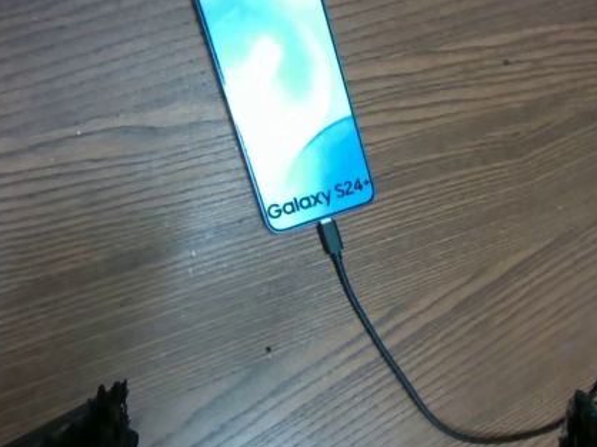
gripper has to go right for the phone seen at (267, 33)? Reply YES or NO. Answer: NO
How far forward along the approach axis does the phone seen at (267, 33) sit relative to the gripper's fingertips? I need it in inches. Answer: 9.1 in.
